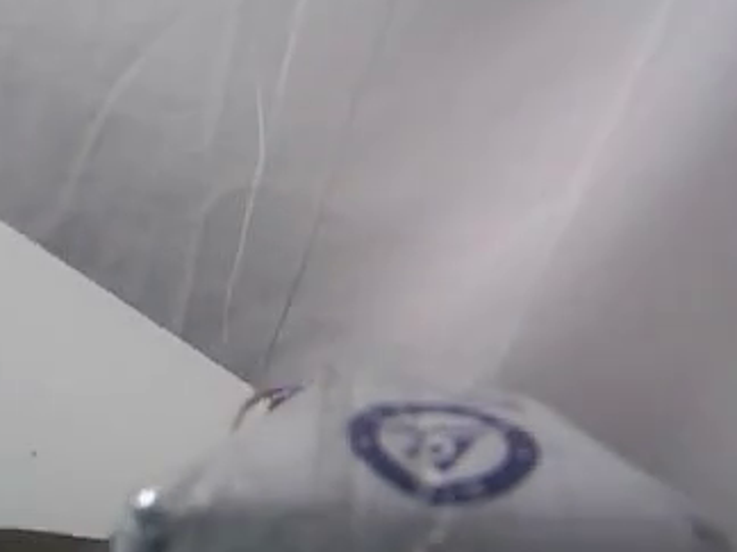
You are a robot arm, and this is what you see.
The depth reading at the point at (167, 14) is 742 millimetres.
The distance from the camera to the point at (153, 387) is 695 millimetres.
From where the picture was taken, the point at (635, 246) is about 625 millimetres away.
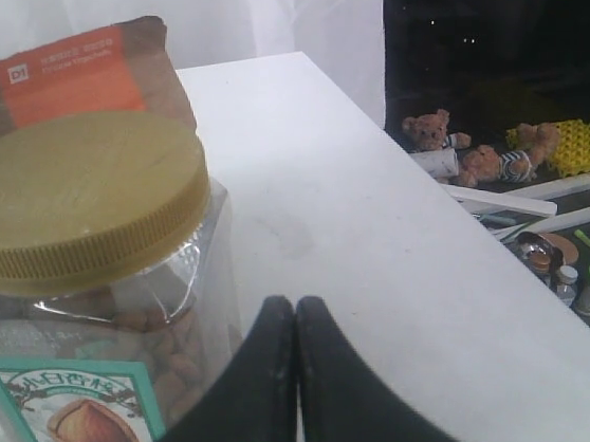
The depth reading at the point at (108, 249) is 161 millimetres.
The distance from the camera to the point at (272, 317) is 105 millimetres.
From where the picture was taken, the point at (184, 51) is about 765 millimetres away.
